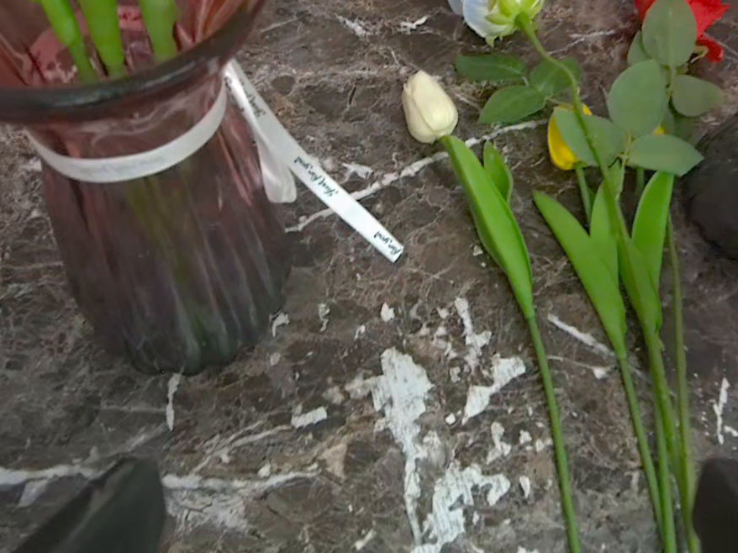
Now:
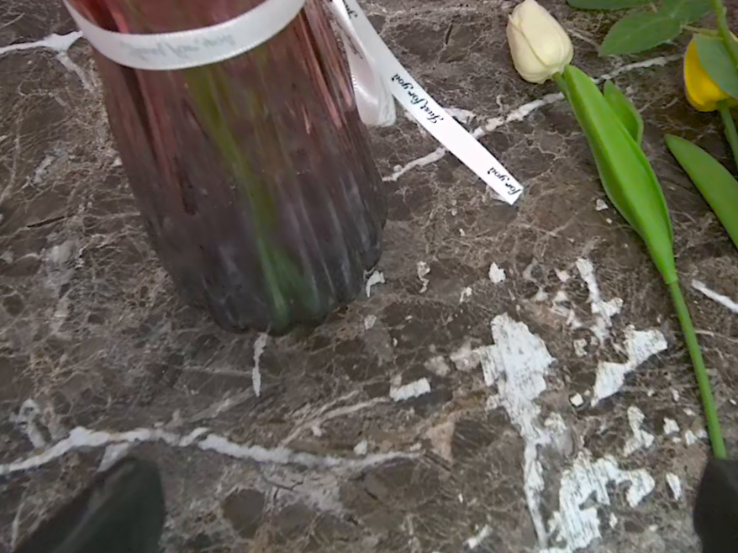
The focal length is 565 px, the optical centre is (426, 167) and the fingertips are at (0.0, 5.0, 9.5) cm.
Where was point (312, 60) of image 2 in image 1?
[225, 155]
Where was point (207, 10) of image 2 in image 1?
[144, 142]
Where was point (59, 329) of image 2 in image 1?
out of view
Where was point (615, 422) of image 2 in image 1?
[481, 436]
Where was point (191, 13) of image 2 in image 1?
[131, 145]
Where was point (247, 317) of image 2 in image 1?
[162, 359]
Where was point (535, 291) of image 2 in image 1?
[419, 327]
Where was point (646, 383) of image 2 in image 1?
[507, 402]
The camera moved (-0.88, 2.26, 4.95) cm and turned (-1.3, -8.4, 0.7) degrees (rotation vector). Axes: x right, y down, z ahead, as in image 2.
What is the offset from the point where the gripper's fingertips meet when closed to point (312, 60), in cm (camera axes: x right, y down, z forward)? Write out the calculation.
In image 1: (225, 155)
Lens distortion: small
Corrected for the turn = (225, 155) rotated by (1.3, 8.4, -0.7) degrees = (314, 145)
Parallax in y = 145 − 60 = 85 px
Pixels from centre = 145 − 167 = -22 px
Depth = (focal length × move down − pixels from centre × move ahead) / parallax = (565 × 2.26 − (-22) × 4.95) / 85 = (1276.9 − (-108.9)) / 85 = 1385.8 / 85 = 16.3 cm
Right of the camera ≈ -3.3 cm
Down from the camera ≈ -2.9 cm
Offset = (right, down, depth) − fingertips = (-3.3, -2.9, 16.3) − (0.0, 5.0, 9.5) = (-3.3, -7.9, 6.8) cm
Is that point where the fingertips would close? no
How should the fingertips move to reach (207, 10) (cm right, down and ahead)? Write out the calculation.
In image 1: (144, 142)
Lens distortion: small
Corrected for the turn = (144, 142) rotated by (1.3, 8.4, -0.7) degrees = (240, 134)
Parallax in y = 134 − 10 = 124 px
Pixels from centre = 134 − 167 = -33 px
Depth = (focal length × move down − pixels from centre × move ahead) / parallax = (565 × 2.26 − (-33) × 4.95) / 124 = (1276.9 − (-163.35)) / 124 = 1440.25 / 124 = 11.6 cm
Right of the camera ≈ -4.5 cm
Down from the camera ≈ -3.0 cm
Offset = (right, down, depth) − fingertips = (-4.5, -3.0, 11.6) − (0.0, 5.0, 9.5) = (-4.5, -8.0, 2.1) cm
Is that point where the fingertips would close? no
